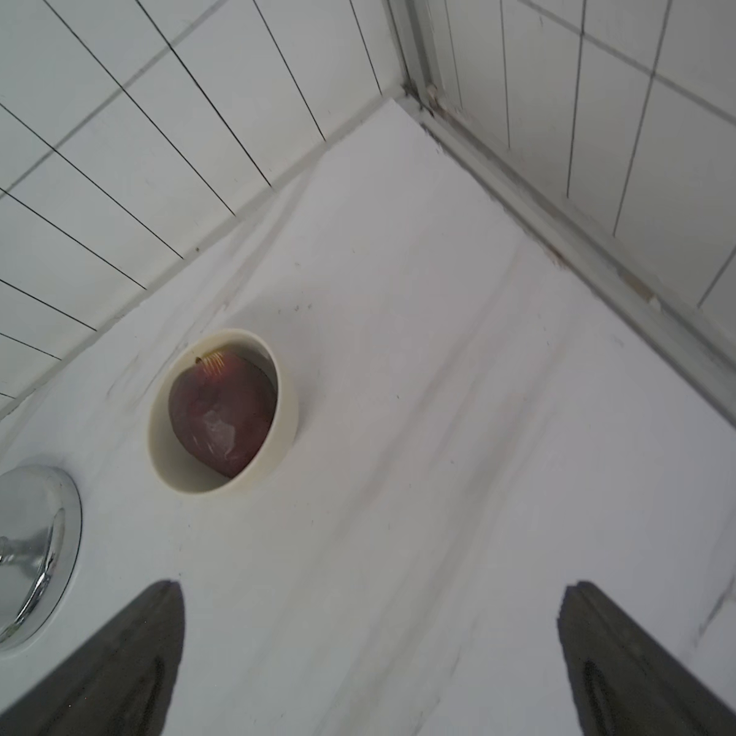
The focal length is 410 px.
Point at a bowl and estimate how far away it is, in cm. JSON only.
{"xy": [183, 471], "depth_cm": 28.8}
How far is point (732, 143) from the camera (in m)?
0.224
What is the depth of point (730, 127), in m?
0.220
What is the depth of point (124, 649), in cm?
7.2
